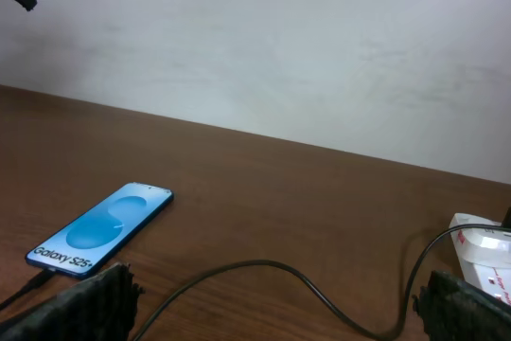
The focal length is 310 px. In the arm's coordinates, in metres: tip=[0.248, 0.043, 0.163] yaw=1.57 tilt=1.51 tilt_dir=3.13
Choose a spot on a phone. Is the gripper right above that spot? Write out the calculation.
Phone: at (79, 249)
Where the gripper would land: below the picture
Offset right in the picture ≈ -0.196 m
Offset up in the picture ≈ 0.171 m
Picture right, in the arm's axes = (cos(yaw), sin(yaw)) = (cos(1.57), sin(1.57)) = (0.001, 1.000)
Picture up, in the arm's axes = (-sin(yaw), cos(yaw)) = (-1.000, 0.001)
Move = offset right × picture right + offset up × picture up = -0.196 × (0.001, 1.000) + 0.171 × (-1.000, 0.001) = (-0.171, -0.196) m
Goal = tip + move = (0.248, 0.043) + (-0.171, -0.196) = (0.077, -0.153) m
Length of the move = √((-0.171)² + (-0.196)²) = 0.260 m
Lined up (within 0.02 m)? 0.260 ≥ 0.02, so no
